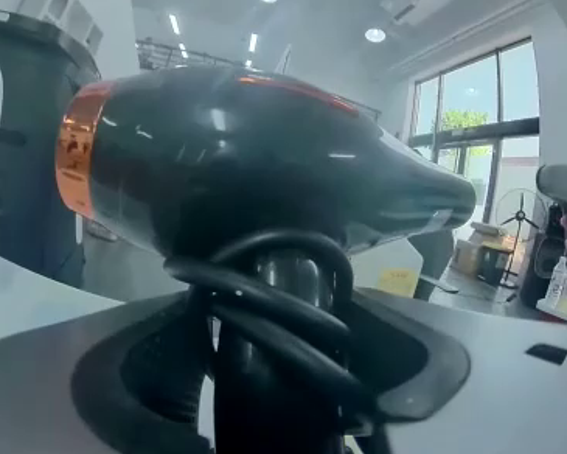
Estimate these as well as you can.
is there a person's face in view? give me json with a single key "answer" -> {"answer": "no"}
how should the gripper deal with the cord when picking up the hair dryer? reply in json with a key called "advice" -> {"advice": "the cord is wrapped around the handle, so grip it firmly over the loops or grab a clear part of the handle, and watch that the cord doesn't slip or snag"}
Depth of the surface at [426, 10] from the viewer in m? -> 3.21
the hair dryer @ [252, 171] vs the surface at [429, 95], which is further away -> surface at [429, 95]
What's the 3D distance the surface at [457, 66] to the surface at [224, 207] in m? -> 7.04
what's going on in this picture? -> a close-up of a dark hair dryer with a copper-coloured band and its cord wrapped around the handle, in a bright room with big windows, a fan and some boxes in the background.
